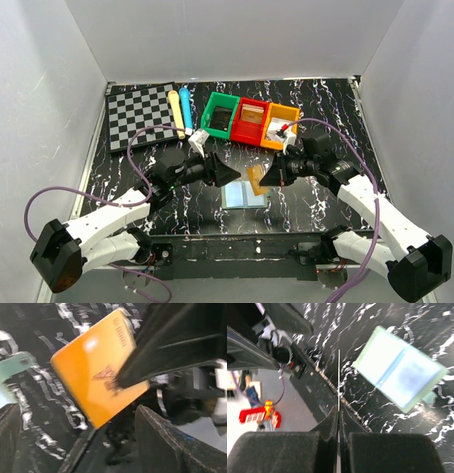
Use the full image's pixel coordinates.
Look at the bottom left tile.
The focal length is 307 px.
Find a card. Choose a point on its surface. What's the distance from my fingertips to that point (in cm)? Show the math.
Where the fingertips would meet: at (77, 412), depth ≈ 14.9 cm
Card: at (98, 372), depth ≈ 20.7 cm
Forward = object depth - fingertip depth = 20.7 - 14.9 = 5.8 cm
Right of the fingertips ≈ 1.3 cm
Down from the fingertips ≈ -2.0 cm
Straight-line distance = √(forward² + right² + down²) = √(5.8² + 1.3² + (-2.0)²) = 6.3 cm
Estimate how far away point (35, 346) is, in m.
0.413
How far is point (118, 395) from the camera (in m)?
0.230
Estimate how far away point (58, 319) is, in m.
0.464
